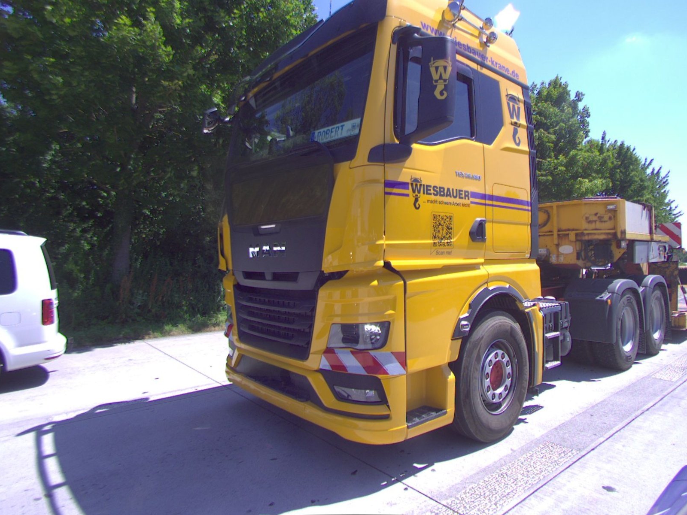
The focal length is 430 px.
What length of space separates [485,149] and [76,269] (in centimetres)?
1031

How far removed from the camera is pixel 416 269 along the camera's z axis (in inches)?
117

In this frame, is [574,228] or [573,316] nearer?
[573,316]

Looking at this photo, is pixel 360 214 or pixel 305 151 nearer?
pixel 360 214

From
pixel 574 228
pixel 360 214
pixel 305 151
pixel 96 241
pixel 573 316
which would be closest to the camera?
pixel 360 214

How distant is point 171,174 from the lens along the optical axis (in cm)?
937

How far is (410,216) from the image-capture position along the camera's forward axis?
2.91m

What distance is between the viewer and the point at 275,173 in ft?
11.5

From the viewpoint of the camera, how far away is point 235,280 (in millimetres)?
4113

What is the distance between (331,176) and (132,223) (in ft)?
40.1

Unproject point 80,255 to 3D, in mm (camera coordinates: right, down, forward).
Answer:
(-6768, -51, 11232)

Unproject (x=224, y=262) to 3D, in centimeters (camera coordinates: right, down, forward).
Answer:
(-118, 4, 429)

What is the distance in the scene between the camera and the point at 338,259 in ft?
9.28

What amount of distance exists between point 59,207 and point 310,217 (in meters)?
11.1

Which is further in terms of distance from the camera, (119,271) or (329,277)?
(119,271)

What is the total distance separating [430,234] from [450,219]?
236mm

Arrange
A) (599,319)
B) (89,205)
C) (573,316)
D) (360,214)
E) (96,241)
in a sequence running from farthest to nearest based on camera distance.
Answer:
(89,205) → (96,241) → (599,319) → (573,316) → (360,214)

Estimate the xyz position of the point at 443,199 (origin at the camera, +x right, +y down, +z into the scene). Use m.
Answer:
(0.73, -0.41, 3.07)

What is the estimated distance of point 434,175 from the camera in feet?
9.93

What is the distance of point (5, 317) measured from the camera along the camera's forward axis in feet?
16.3

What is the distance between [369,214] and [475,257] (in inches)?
43.1

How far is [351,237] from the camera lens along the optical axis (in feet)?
9.06

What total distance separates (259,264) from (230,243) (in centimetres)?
63
